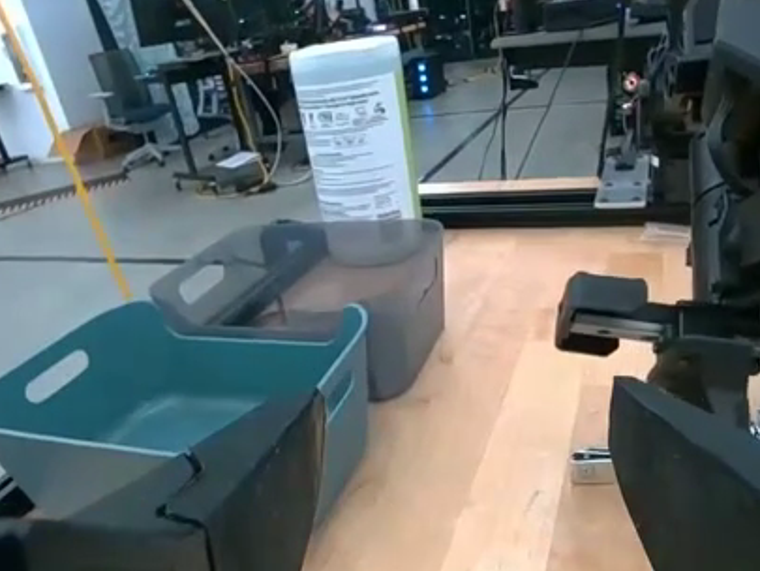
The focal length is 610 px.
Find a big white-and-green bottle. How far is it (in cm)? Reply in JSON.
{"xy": [357, 134], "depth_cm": 56.4}
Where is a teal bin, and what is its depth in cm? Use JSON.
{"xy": [162, 408], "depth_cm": 42.8}
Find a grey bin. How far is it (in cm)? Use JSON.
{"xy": [312, 295], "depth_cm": 57.0}
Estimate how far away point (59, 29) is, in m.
5.076
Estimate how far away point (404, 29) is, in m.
4.910
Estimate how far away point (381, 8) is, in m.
4.864
